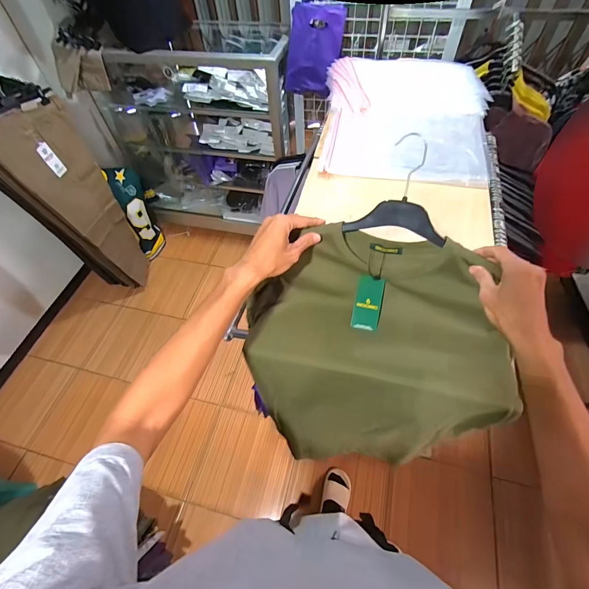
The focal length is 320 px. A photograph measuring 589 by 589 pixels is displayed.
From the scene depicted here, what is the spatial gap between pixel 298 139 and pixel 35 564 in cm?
170.1

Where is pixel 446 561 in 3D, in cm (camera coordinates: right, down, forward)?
(55.3, 97.0, 117.4)

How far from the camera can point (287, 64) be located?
1288mm

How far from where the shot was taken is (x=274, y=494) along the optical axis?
1333mm

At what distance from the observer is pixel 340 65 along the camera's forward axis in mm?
1044

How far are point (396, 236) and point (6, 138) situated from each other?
1.287 meters

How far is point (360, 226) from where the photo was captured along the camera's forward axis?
0.515 meters

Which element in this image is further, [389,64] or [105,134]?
[105,134]

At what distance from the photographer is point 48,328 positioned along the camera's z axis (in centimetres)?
174.5

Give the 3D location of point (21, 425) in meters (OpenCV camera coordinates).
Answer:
(-1.310, 0.627, 1.551)

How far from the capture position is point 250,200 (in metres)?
1.933

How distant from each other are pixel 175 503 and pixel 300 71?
1.813 meters

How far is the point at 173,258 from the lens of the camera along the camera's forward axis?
6.427 ft

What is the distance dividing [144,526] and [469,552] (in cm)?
114.5

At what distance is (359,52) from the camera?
1.274 meters

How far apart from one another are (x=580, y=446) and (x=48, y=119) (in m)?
1.661

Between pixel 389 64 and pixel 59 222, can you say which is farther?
pixel 59 222

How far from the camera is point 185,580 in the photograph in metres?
0.258

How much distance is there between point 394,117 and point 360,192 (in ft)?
0.897

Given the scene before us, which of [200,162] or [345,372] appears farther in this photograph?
[200,162]

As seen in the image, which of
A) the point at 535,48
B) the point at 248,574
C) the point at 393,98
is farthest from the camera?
the point at 535,48

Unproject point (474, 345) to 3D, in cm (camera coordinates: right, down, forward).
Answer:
(28.8, 8.2, 51.8)

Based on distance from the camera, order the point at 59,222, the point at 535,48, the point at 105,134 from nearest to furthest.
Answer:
the point at 59,222 → the point at 105,134 → the point at 535,48
